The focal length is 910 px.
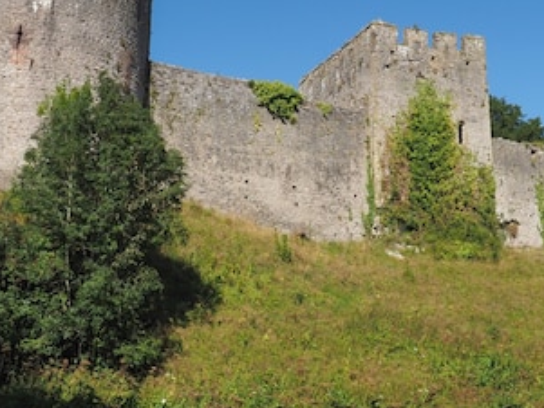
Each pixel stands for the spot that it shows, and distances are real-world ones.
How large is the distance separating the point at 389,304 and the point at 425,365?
370cm

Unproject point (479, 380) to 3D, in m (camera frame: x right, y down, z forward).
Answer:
(3.47, 2.93, 15.17)

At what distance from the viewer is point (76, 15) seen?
2196 centimetres

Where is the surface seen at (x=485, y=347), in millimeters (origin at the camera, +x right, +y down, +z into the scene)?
(3956, 2664, 16839)

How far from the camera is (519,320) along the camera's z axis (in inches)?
754

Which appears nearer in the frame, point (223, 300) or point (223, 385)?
point (223, 385)

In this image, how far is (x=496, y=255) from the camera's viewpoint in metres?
26.1

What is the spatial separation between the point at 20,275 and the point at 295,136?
42.0 feet

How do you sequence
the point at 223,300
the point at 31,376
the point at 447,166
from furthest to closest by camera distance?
the point at 447,166
the point at 223,300
the point at 31,376

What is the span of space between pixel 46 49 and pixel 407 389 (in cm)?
1209

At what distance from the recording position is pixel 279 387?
559 inches

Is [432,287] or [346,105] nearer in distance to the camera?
[432,287]

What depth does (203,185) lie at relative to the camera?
81.2 ft

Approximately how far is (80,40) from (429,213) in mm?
11046

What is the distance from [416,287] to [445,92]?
346 inches

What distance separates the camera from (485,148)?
92.0 feet

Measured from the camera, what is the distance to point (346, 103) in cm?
2853

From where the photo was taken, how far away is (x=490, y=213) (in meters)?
27.0

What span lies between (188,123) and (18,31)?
5.28 metres

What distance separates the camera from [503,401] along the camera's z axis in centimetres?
1384

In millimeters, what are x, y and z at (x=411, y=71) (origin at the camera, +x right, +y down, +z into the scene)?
(4301, -4105, 27856)

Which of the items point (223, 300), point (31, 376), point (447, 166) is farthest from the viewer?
point (447, 166)

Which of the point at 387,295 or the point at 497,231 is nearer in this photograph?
the point at 387,295
